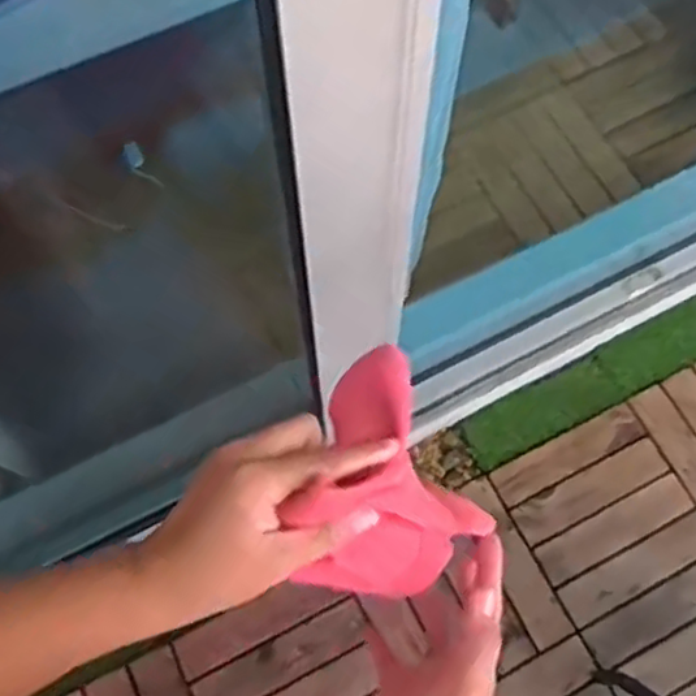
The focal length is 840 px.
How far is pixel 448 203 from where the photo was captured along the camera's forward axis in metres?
1.661

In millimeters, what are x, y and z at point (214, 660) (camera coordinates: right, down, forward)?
(-210, 491, 1350)

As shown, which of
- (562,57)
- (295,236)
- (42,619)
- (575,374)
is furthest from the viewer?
(562,57)

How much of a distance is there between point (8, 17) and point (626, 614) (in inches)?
52.15

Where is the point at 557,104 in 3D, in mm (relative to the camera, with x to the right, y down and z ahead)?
(422, -490, 1669)

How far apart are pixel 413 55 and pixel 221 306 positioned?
1.152 meters

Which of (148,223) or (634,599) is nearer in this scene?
(634,599)

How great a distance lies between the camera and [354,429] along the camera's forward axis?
478 mm

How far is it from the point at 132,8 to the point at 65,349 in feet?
2.103

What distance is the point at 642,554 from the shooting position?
1.384m

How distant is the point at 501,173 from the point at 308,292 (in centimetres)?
103.0

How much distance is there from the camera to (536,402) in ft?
4.899

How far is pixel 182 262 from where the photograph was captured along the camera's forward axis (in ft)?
5.393

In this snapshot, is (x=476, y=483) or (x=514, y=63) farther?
(x=514, y=63)

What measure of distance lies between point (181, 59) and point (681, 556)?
1187 mm

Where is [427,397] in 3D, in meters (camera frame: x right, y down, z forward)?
(0.130, 0.080, 1.373)

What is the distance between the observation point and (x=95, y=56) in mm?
1375

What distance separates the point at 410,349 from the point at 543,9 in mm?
893

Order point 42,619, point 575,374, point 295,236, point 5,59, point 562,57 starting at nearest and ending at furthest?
point 42,619 → point 295,236 → point 5,59 → point 575,374 → point 562,57

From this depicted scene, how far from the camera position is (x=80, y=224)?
158.4cm

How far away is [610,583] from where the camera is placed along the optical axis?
1371mm

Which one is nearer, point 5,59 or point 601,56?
point 5,59

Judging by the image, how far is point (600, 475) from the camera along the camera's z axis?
144.5 cm
